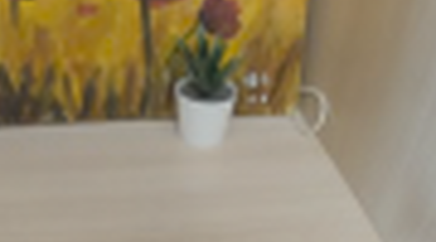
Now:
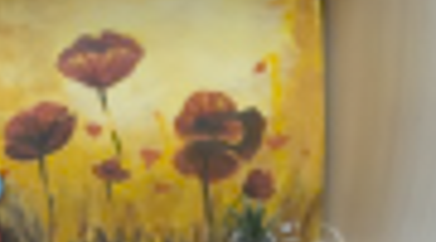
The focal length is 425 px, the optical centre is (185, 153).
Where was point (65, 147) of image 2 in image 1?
out of view
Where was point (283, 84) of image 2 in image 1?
out of view
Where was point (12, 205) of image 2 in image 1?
out of view
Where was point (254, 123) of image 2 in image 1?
out of view
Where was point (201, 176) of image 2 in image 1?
out of view
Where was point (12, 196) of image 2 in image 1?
out of view
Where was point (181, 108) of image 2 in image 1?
out of view
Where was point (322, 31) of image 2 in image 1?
out of view
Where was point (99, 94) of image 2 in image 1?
out of view
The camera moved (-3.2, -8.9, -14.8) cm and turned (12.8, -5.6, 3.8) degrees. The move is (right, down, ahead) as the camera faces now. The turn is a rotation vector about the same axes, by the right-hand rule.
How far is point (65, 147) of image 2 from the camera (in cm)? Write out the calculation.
Match in image 1: out of view, so can't triangulate
Depth by eye ~ 53.9 cm
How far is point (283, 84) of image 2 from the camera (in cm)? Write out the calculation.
Match in image 1: out of view, so can't triangulate
Depth by eye ~ 54.2 cm
